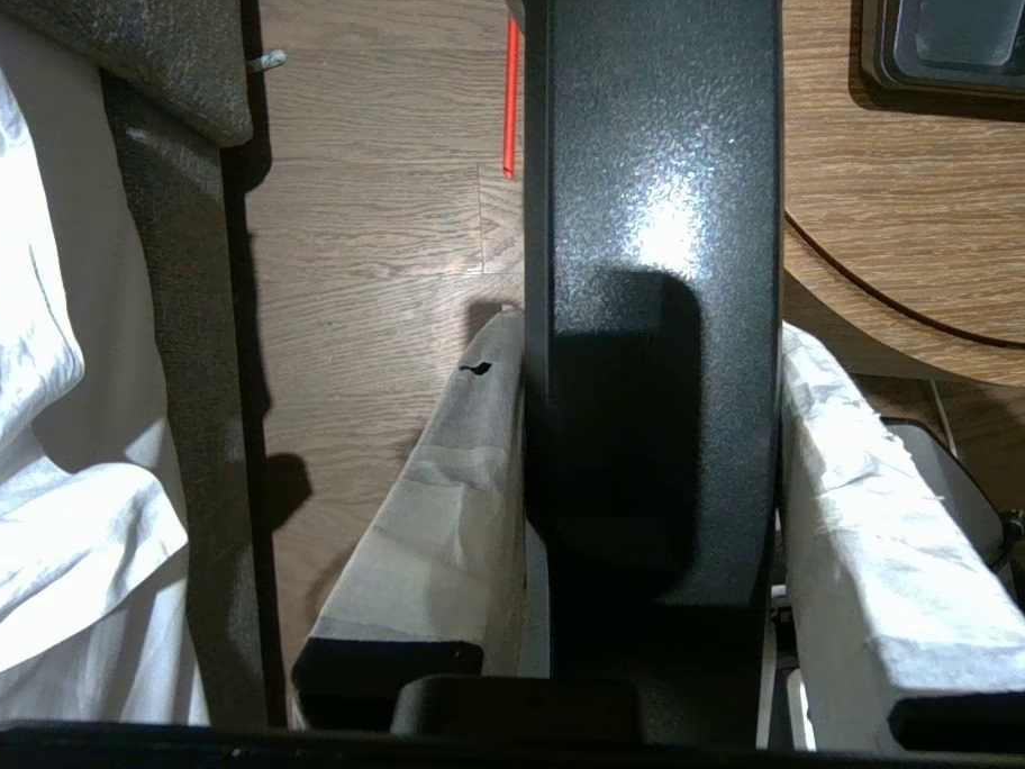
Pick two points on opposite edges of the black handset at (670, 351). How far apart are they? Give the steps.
Physical span: about 3.9 cm
Opposite edges: (525, 351), (778, 351)
Span in pixels = 778 - 525 = 253 px
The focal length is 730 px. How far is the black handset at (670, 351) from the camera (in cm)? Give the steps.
Depth = focal length * physical span / span in pixels = 730 * 3.9 / 253 = 11.3 cm
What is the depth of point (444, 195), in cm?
87.3
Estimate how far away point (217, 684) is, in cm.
62.0
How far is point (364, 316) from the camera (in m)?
0.861
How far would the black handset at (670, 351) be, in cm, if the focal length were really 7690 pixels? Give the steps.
Depth = focal length * physical span / span in pixels = 7690 * 3.9 / 253 = 118.5 cm
